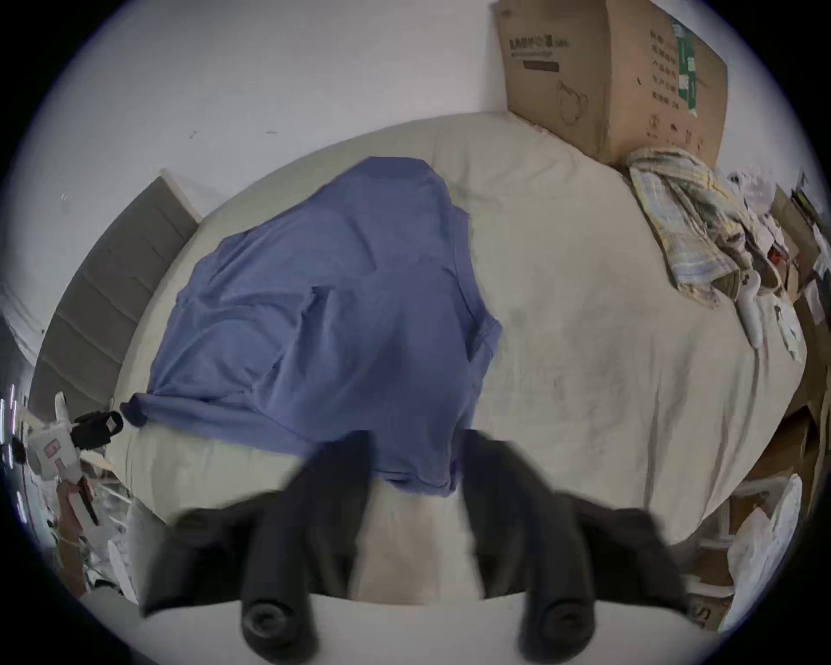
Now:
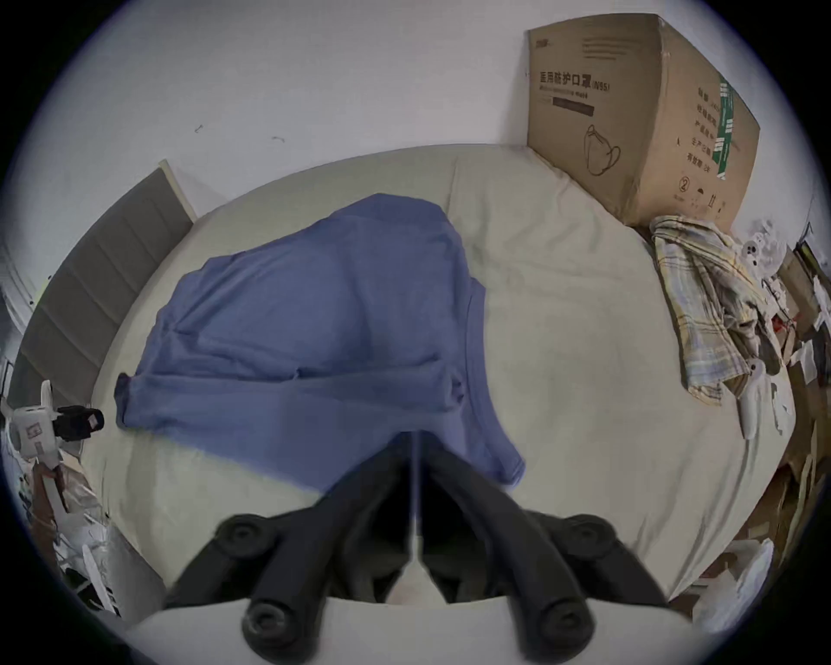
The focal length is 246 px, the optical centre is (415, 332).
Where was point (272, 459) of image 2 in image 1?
[288, 369]
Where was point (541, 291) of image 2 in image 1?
[519, 212]
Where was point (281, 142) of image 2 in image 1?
[274, 135]
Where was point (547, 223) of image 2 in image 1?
[524, 165]
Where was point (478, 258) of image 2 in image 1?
[461, 194]
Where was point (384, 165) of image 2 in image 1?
[373, 141]
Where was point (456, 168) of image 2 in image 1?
[440, 134]
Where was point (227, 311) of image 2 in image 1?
[243, 273]
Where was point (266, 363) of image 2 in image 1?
[282, 299]
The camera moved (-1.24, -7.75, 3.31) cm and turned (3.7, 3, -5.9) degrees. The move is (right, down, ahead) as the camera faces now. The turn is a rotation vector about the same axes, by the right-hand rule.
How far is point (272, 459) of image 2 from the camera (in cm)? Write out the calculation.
Same point in image 1: (288, 369)
Lens distortion: too large to triangulate
Depth by eye ≈ 17.9 cm
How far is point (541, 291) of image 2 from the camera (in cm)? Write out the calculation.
Same point in image 1: (519, 212)
Lens distortion: too large to triangulate
Depth by eye ≈ 27.1 cm
